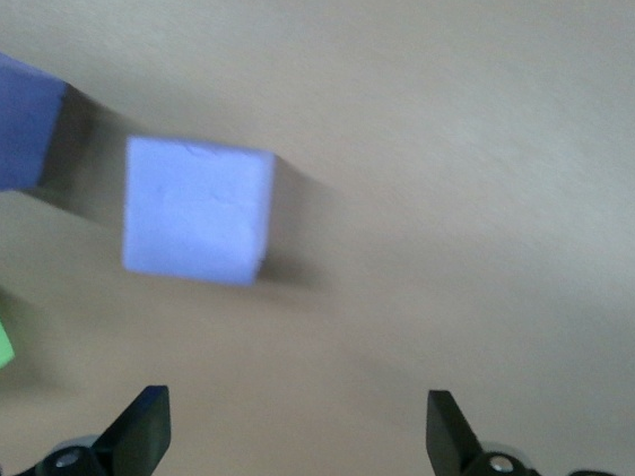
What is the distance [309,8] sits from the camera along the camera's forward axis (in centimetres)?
22.8

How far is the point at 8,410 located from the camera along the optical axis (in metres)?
0.28

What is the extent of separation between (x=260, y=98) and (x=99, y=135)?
91 millimetres

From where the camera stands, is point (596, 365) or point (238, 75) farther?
point (596, 365)

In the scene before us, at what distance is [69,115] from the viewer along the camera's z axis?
0.24 meters

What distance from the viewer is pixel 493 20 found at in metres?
0.23

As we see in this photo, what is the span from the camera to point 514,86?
23.7cm

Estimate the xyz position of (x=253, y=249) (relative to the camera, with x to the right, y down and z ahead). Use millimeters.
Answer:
(-28, 5, 195)

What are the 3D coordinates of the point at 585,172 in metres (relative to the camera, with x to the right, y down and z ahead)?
(0.155, -0.038, 0.248)

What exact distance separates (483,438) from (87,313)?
0.878 ft

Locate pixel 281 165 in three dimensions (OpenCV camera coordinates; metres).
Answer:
(-0.020, -0.040, 0.247)

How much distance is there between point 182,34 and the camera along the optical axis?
0.756ft

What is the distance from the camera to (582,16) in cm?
22.9

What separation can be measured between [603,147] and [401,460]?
0.766ft

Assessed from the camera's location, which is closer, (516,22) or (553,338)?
(516,22)

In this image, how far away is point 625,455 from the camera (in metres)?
0.29

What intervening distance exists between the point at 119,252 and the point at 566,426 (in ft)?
1.02

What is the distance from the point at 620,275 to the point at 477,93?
0.473 ft

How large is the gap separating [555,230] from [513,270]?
1.33 inches

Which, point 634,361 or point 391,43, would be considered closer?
point 391,43

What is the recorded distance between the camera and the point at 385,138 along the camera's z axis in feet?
0.80
